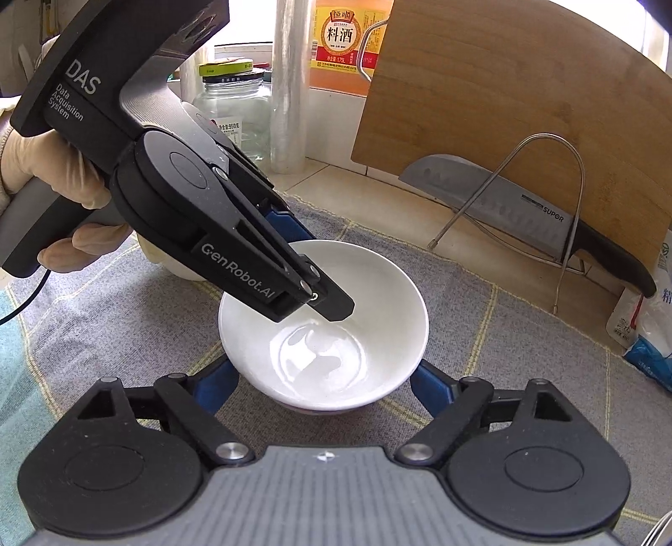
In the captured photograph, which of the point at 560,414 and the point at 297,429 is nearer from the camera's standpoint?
the point at 560,414

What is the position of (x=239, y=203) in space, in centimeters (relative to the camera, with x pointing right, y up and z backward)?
(-3.4, 3.4, -12.0)

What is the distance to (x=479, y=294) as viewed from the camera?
255 millimetres

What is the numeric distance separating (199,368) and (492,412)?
0.172m

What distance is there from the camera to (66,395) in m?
0.153

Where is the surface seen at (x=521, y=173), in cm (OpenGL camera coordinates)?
(17.7, 10.4, -22.8)

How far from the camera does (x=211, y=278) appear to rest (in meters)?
0.098

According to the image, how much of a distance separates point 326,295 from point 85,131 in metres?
0.123

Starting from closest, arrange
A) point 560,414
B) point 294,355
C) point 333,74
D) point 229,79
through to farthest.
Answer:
point 560,414 < point 294,355 < point 229,79 < point 333,74

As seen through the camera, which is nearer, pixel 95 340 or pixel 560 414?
pixel 560 414

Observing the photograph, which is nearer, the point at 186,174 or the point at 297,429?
the point at 186,174

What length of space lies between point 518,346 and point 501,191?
0.137 meters

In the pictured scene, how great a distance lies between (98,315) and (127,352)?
5.1 centimetres

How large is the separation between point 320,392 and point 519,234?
9.22 inches

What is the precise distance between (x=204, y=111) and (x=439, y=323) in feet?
1.190

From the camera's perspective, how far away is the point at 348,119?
1.195ft

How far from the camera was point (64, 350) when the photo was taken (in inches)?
6.93

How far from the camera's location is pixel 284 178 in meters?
0.381

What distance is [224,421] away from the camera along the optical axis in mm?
164

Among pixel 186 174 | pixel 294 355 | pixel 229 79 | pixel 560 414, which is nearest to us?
pixel 560 414

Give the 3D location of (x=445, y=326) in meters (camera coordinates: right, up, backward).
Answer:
(0.093, -0.030, -0.227)

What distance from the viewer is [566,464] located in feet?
0.131

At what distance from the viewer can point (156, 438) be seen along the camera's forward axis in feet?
0.180
